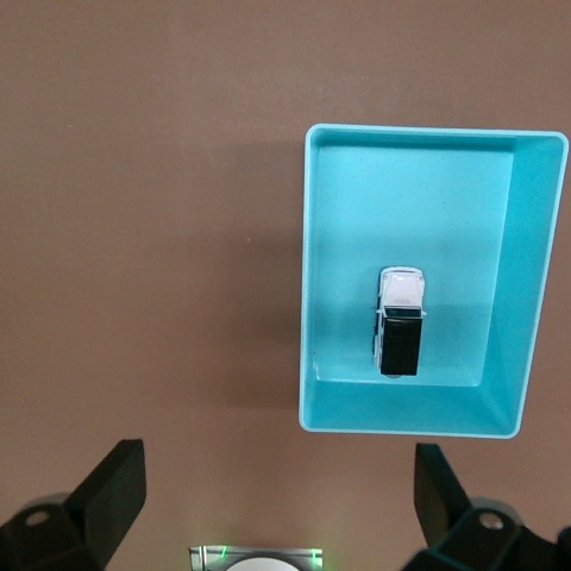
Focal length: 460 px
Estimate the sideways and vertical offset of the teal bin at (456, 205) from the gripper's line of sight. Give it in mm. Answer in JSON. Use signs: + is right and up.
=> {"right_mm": 178, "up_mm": 111}
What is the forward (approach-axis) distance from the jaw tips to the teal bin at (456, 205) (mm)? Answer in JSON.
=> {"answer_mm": 381}
